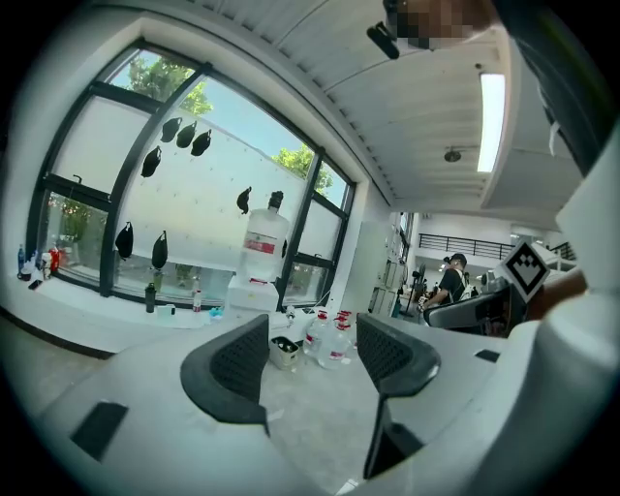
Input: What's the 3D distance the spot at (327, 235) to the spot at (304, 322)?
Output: 1.24m.
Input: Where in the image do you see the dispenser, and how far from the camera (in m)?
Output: (253, 292), 0.77m
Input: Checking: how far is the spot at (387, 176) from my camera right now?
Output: 2.46m.
